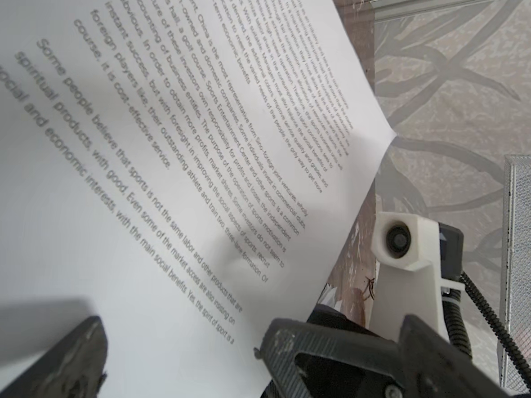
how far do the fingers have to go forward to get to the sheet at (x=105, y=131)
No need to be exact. 3 centimetres
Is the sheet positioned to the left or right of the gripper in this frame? Left
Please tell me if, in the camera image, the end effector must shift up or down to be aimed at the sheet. Up
